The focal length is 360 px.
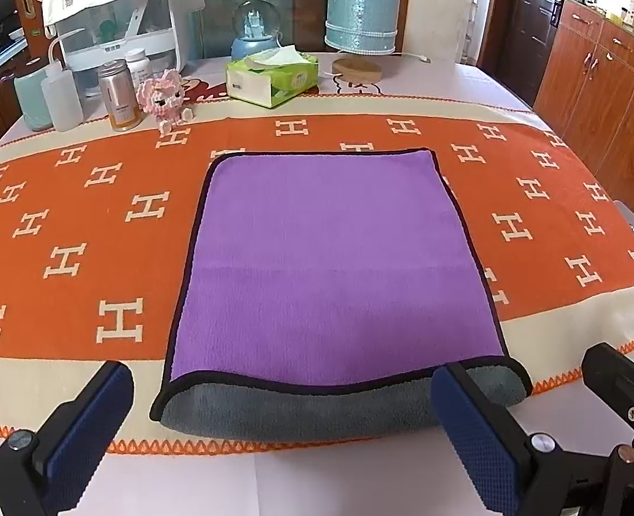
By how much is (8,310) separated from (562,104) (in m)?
2.56

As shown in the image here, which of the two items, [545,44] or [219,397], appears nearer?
[219,397]

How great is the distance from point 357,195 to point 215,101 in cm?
32.9

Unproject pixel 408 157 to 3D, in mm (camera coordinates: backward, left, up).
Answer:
(-447, -123, 132)

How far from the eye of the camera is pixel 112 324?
280 mm

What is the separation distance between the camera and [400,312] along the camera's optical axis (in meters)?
0.31

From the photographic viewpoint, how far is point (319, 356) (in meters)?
0.28

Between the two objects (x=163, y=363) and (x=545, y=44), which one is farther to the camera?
(x=545, y=44)

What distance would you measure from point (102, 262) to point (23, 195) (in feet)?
0.78

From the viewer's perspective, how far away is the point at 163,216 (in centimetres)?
37.1

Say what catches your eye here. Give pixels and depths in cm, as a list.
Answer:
- pale blue cylindrical lamp [364,11]: 50.9 cm
- metal-topped jar [120,95]: 44.5 cm
- snow globe [256,23]: 57.4 cm
- orange blanket [38,243]: 33.2 cm
- green tissue box [272,78]: 49.1 cm
- table [281,509]: 20.3 cm

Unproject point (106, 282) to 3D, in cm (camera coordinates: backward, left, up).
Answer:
(-30.9, 20.9, -2.4)

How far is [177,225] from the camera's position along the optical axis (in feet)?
1.19

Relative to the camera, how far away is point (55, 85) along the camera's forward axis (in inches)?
17.03

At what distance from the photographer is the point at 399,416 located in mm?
236

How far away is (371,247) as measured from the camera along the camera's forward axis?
35.3cm

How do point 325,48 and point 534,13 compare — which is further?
point 534,13

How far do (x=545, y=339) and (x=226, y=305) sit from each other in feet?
1.03
